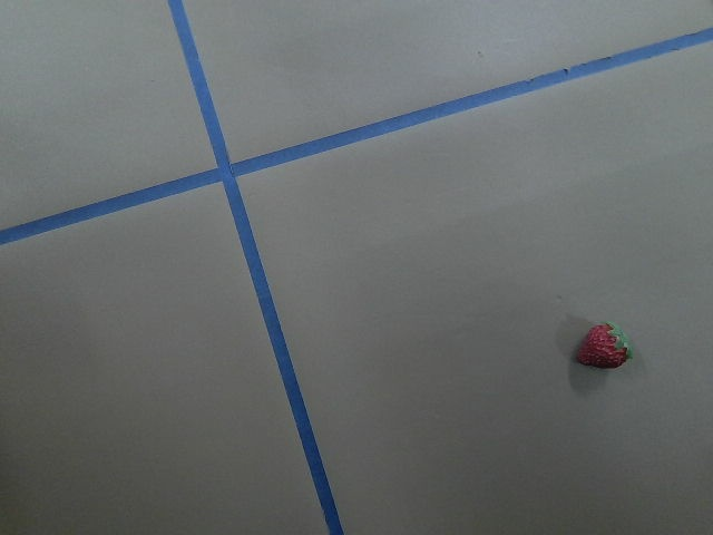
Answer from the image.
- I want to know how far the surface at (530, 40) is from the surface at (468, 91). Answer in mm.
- about 64mm
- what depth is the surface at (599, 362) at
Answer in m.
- about 0.364m
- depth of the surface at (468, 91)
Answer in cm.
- about 38.8cm
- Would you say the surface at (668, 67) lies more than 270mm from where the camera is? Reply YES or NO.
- YES
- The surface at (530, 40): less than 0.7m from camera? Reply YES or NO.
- YES
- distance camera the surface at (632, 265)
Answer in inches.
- about 15.3in
